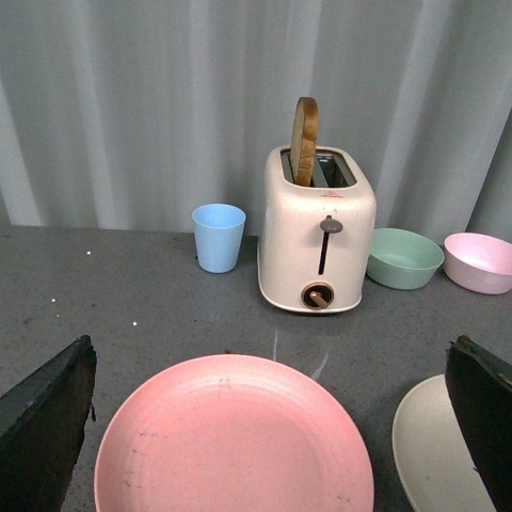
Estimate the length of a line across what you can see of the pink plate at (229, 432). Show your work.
True size ≈ 22.8 cm
Edges: (105, 433), (358, 433)
Size in the image = 358 - 105 = 253 px
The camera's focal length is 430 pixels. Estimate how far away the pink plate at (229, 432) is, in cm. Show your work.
Depth = focal length * true size / size in the image = 430 * 22.8 / 253 = 38.8 cm
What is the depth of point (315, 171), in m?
0.575
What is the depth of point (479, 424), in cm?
8.8
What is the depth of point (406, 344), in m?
0.527
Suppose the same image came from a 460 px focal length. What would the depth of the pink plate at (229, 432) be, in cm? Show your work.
Depth = focal length * true size / size in the image = 460 * 22.8 / 253 = 41.5 cm
